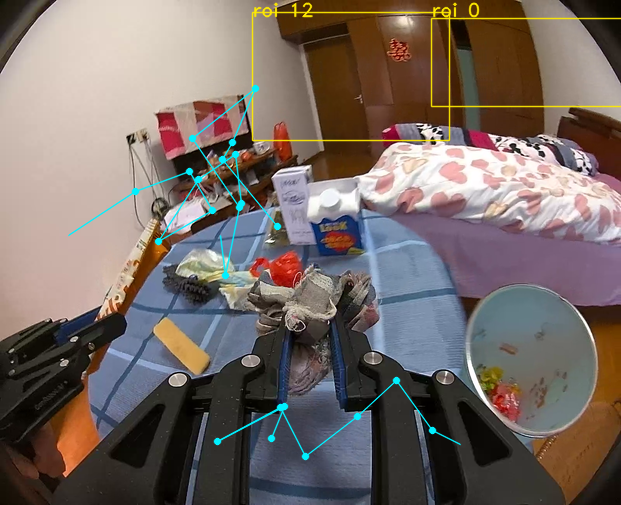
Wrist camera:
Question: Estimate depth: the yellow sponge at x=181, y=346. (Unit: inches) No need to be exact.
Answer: Around 9 inches.

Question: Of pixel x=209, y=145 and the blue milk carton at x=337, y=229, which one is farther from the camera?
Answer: Pixel x=209, y=145.

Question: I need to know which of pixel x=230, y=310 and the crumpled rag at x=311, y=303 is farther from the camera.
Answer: Pixel x=230, y=310.

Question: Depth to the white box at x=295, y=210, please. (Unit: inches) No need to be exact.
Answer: Around 15 inches.

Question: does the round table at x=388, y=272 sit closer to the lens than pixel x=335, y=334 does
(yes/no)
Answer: No.

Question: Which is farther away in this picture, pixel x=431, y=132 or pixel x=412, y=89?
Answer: Pixel x=412, y=89.

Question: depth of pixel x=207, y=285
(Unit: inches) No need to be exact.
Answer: Around 13 inches.

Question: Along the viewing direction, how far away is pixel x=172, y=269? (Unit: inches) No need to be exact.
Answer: Around 15 inches.

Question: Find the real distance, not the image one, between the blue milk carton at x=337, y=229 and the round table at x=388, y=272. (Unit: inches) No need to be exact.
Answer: Around 4 inches.

